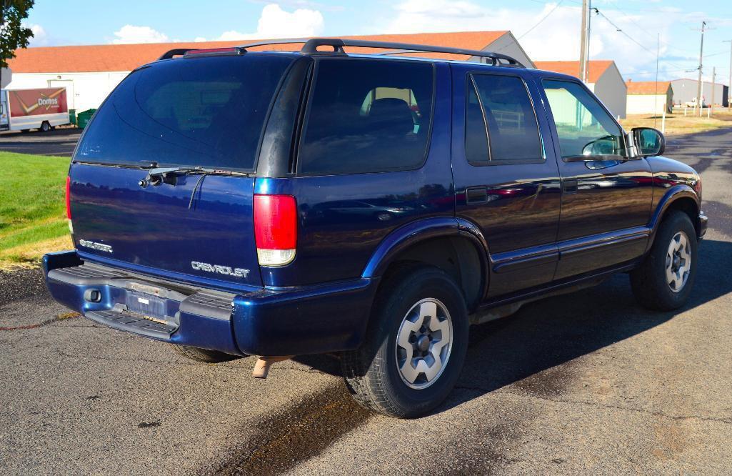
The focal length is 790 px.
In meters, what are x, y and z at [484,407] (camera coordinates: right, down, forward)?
(0.67, 0.96, 4.50)

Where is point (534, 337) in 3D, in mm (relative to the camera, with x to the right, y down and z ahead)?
(1250, 739, 5879)

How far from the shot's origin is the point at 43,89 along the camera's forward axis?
4547 cm

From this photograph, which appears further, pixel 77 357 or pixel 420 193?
pixel 77 357

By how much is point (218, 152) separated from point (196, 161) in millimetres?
146

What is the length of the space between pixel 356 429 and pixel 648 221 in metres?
3.20

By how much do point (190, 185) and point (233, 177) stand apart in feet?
0.87

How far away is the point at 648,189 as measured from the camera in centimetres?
608

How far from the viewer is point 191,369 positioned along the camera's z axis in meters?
5.11

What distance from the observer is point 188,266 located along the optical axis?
3982 millimetres

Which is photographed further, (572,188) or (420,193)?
(572,188)

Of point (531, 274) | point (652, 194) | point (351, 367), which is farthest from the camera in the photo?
point (652, 194)

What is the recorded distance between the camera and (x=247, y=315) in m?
3.63

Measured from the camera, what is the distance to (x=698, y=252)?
29.3ft

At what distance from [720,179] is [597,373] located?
1386cm

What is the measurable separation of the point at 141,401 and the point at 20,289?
326 cm

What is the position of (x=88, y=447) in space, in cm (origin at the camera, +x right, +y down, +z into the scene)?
(-138, 103, 392)

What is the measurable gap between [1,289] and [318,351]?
14.6 feet

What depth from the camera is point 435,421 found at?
4.34m

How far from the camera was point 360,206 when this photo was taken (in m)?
3.92

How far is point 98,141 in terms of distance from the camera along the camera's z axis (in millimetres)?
4570

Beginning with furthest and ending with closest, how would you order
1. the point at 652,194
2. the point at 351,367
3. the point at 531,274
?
the point at 652,194, the point at 531,274, the point at 351,367

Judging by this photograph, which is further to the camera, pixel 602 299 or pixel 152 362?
pixel 602 299
